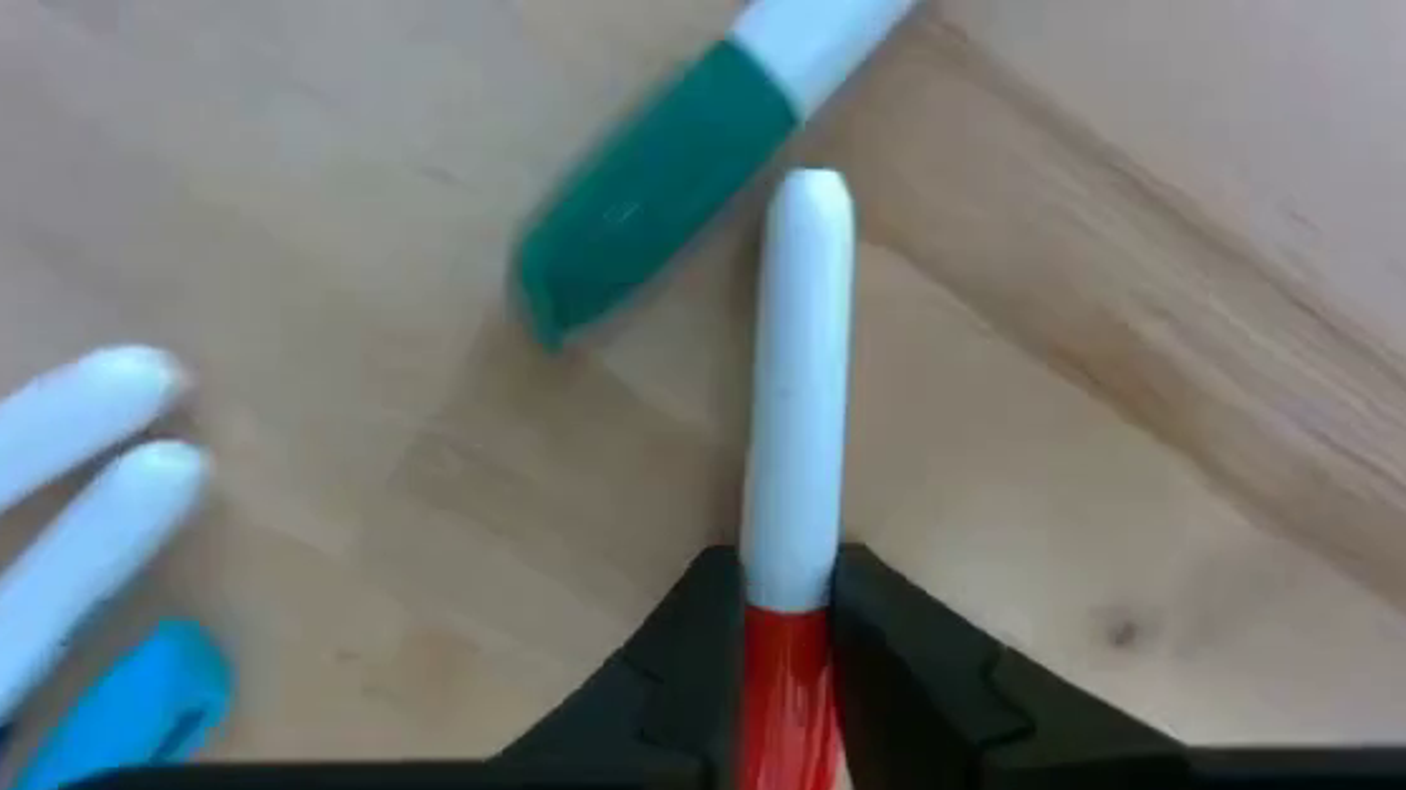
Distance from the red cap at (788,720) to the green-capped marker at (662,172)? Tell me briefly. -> ~6.7cm
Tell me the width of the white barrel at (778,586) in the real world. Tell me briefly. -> Probably around 1.0cm.
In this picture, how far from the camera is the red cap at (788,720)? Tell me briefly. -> 10.3cm from the camera.
